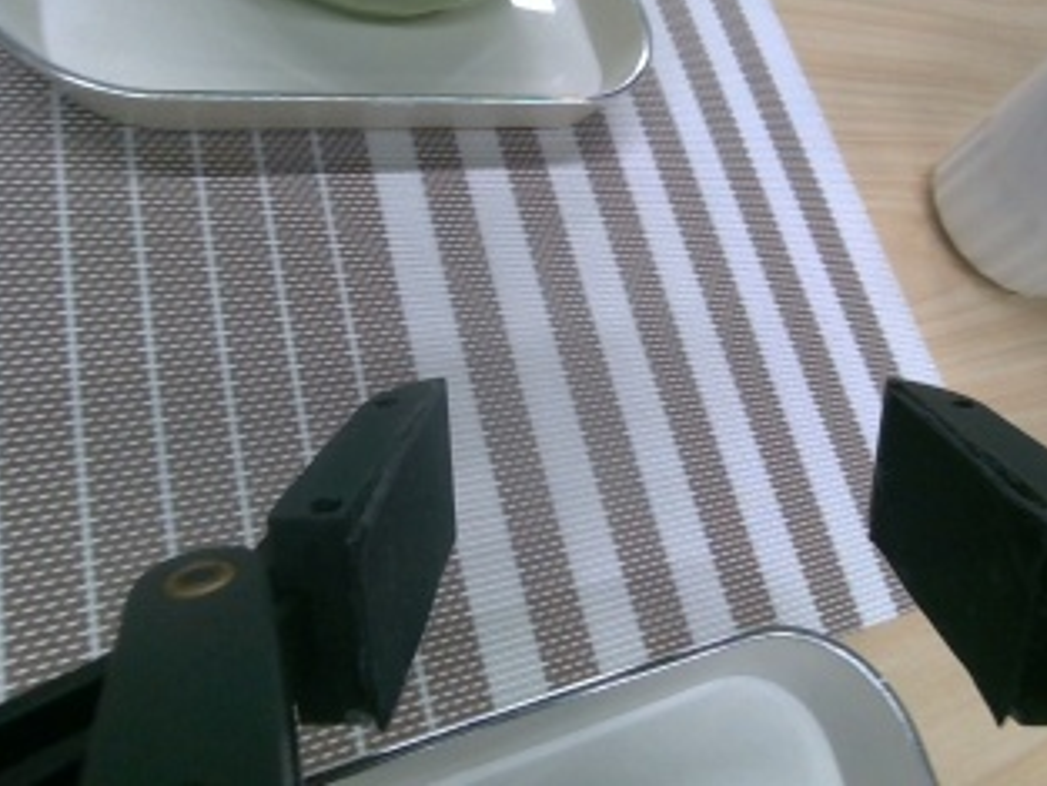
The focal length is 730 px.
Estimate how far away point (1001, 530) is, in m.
0.075
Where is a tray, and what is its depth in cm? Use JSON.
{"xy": [175, 55], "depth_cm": 16.6}
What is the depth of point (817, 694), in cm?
14.7
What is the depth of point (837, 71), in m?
0.256
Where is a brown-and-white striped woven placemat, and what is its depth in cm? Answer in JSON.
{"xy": [165, 292], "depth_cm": 14.7}
